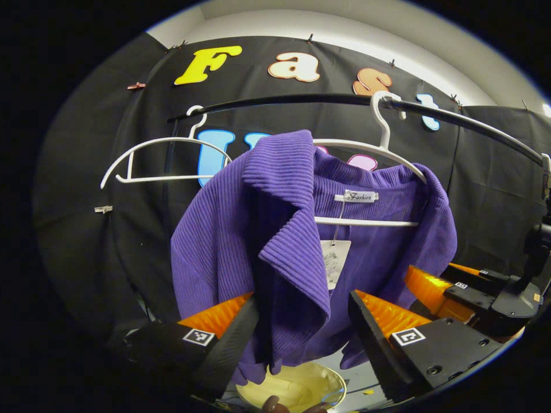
A string stretched from the spot at (165, 124) to the spot at (300, 277) would measure 35.0 inches.
From the camera's viewpoint, the closer of the spot at (384, 140) and the spot at (165, 124) is the spot at (384, 140).
Relative to the spot at (300, 277), the spot at (184, 237) is further back by 2.3 inches.
